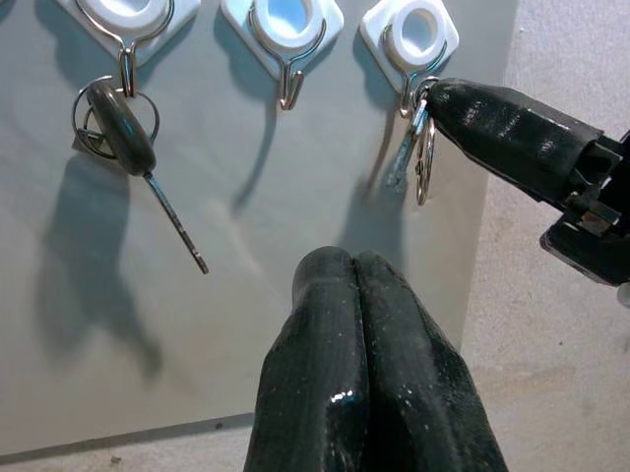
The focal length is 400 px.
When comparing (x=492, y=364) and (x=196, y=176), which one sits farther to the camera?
(x=492, y=364)

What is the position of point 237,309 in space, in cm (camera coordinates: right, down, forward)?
(-3.8, 3.5, 18.8)

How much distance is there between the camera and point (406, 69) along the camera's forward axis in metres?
0.185

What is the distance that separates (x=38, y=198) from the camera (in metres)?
0.148

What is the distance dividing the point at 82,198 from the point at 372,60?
13.5 cm

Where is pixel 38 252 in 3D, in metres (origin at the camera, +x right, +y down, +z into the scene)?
(-0.107, 0.006, 0.152)

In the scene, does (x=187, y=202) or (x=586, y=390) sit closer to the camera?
(x=187, y=202)

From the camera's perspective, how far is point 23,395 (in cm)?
16.5

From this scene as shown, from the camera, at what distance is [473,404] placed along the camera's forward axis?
0.061m

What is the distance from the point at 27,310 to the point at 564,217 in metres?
0.205

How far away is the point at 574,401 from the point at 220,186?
0.325 metres

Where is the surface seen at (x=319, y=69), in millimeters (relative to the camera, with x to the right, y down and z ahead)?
(0, -72, 173)

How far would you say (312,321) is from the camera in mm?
69

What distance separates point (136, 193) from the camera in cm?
15.9

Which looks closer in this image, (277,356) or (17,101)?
(277,356)

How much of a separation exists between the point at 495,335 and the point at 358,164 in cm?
15.8

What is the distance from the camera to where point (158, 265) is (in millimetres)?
170

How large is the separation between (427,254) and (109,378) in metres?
0.168

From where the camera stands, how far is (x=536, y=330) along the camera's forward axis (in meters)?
0.279

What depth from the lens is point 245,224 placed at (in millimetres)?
180

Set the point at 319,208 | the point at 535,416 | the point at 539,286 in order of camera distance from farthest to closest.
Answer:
the point at 535,416 → the point at 539,286 → the point at 319,208

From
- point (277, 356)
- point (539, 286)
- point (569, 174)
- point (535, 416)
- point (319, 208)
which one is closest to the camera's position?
point (277, 356)

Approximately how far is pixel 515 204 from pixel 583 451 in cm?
25.5
